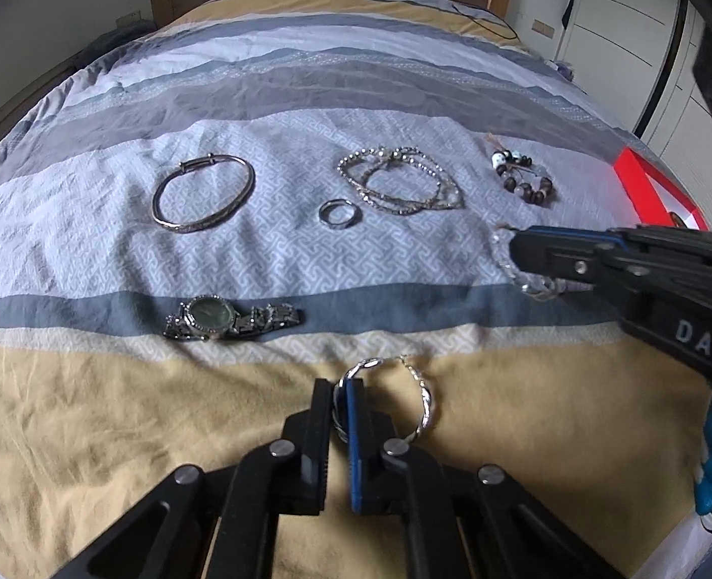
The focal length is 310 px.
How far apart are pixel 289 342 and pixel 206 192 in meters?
0.115

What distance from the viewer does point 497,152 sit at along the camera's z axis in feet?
0.737

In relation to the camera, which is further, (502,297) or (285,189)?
(285,189)

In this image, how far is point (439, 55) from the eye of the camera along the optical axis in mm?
441

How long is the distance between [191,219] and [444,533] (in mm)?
182

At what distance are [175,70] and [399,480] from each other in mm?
589

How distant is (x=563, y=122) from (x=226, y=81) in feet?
1.495

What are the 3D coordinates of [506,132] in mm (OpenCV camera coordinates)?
(153, -159, 258)

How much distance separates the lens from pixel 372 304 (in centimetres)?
13.5

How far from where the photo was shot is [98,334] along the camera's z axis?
11.3cm

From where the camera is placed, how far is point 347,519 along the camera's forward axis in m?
0.085

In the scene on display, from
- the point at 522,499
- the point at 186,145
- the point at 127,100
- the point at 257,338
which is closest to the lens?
the point at 522,499

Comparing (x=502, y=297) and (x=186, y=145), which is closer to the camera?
(x=502, y=297)

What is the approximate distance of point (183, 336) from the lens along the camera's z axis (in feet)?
0.394

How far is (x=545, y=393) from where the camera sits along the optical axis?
0.115 meters

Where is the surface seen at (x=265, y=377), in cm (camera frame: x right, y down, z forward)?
(-3.5, 3.4, 11.4)

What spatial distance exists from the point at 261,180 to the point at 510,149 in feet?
0.718

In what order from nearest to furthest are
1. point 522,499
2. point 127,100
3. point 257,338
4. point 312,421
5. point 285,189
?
point 522,499
point 312,421
point 257,338
point 285,189
point 127,100

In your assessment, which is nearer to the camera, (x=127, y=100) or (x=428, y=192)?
(x=428, y=192)

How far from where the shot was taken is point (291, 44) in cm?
39.9

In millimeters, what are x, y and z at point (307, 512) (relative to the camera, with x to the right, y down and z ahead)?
(-11, 54, 61)

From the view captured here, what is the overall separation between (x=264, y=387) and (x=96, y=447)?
0.085m

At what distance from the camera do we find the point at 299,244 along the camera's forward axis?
0.497ft
